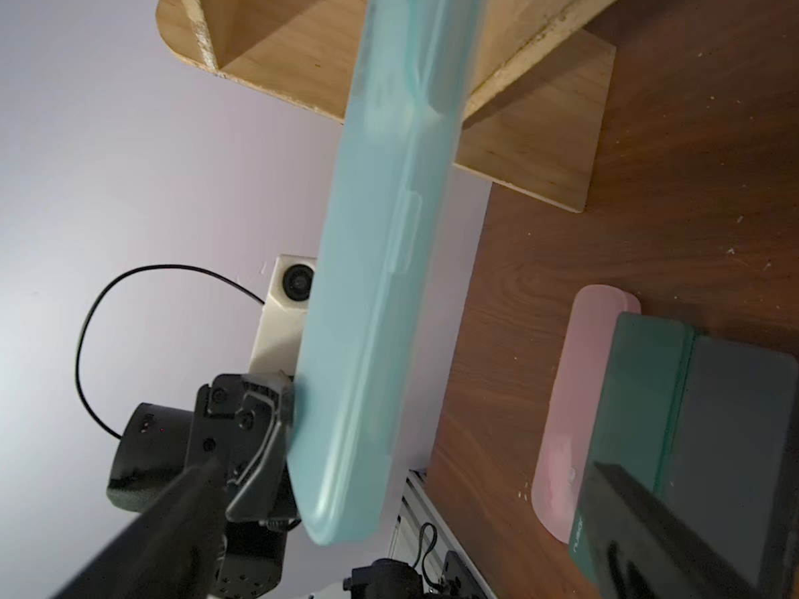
the end teal case @ (419, 40) L-R distance from jaws (m) ... 0.005 right
required lateral move for the pink case @ (598, 303) ... right
vertical aim offset for the end teal case @ (419, 40), gripper frame (m) ... 0.076 up
